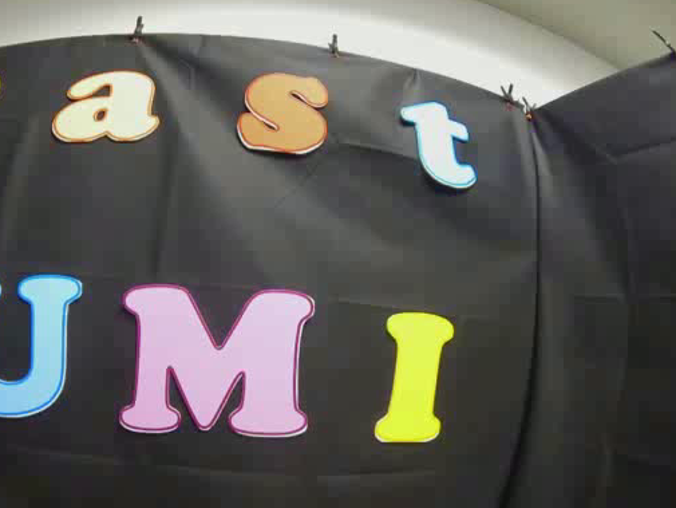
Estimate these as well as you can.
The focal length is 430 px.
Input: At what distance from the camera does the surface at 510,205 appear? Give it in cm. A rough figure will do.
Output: 115
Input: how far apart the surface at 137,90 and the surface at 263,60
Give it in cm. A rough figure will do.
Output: 36
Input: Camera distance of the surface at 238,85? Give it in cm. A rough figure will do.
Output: 104
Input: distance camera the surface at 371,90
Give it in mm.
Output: 1172
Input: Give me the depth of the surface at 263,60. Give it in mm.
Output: 1108
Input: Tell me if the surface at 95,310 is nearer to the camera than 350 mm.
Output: No
